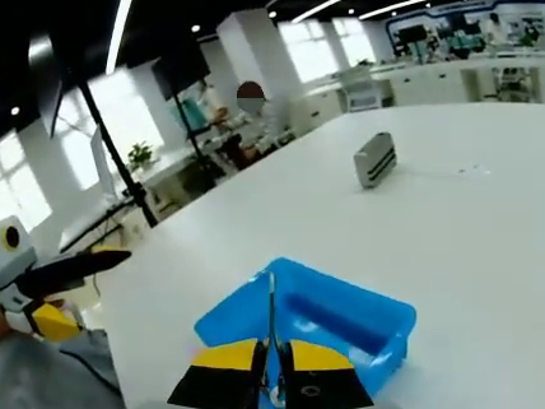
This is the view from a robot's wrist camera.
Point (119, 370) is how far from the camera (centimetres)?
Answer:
26.8
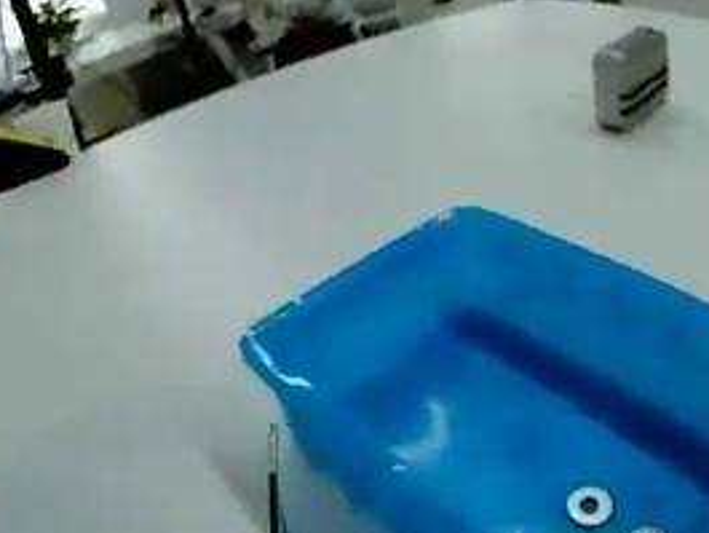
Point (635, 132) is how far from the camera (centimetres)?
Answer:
41.9
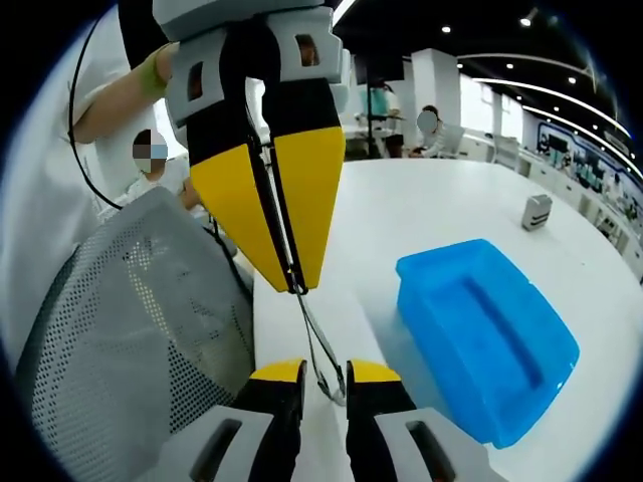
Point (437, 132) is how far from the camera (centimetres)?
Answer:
177.0
